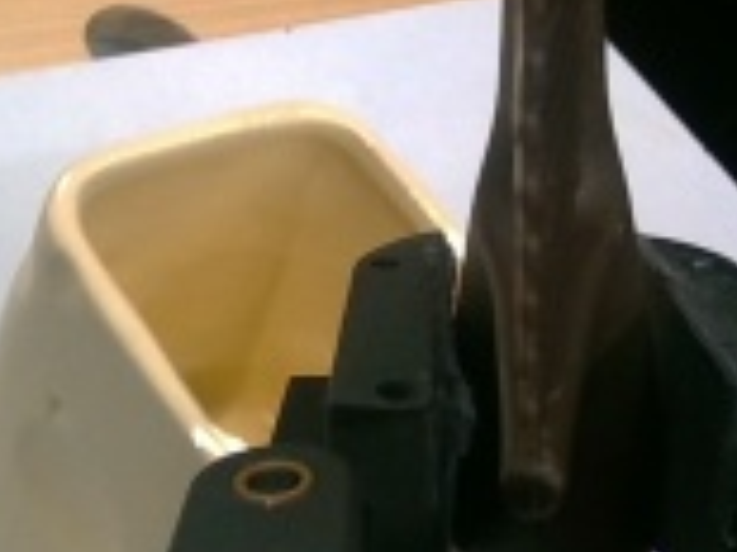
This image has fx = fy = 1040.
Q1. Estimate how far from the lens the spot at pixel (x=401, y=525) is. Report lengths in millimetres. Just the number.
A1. 79

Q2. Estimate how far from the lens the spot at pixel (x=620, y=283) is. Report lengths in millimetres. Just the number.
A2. 87

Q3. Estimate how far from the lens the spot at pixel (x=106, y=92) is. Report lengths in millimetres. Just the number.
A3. 360

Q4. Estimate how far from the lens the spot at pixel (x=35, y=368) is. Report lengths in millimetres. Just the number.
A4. 190

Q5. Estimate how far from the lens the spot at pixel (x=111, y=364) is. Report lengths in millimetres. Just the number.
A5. 171

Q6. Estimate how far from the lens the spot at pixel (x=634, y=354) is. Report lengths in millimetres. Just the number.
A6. 87

